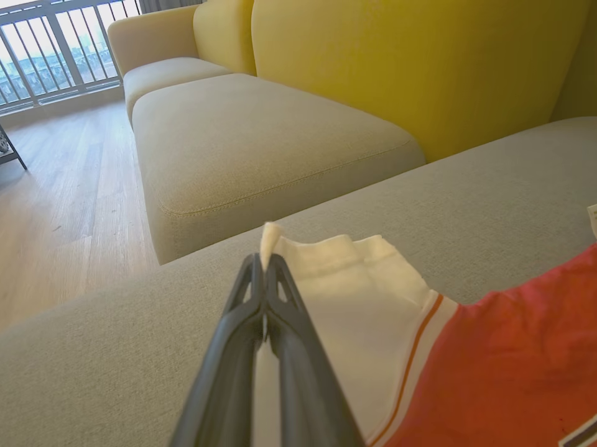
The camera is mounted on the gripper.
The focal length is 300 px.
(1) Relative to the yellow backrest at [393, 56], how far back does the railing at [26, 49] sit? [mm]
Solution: around 1890 millimetres
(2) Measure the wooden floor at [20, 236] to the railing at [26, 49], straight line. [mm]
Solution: around 2746 millimetres
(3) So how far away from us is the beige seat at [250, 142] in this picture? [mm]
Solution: around 640 millimetres
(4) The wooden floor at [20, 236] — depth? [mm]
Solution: around 1082 millimetres
